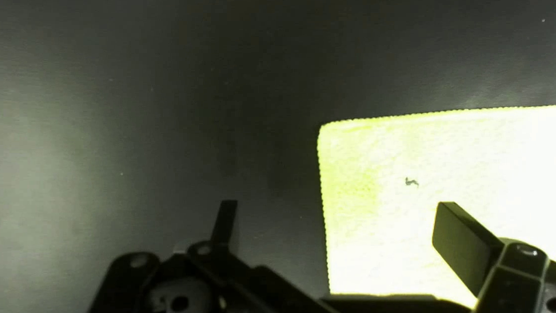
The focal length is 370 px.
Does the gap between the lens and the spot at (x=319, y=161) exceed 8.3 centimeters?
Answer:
yes
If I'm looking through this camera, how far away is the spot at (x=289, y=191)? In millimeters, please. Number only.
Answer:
195
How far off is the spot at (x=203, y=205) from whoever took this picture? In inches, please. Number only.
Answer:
7.6
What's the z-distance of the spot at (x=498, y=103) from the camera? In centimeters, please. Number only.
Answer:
19.5
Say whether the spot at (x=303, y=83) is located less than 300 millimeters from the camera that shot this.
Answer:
yes
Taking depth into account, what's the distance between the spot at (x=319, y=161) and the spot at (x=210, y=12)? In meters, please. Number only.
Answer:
0.092
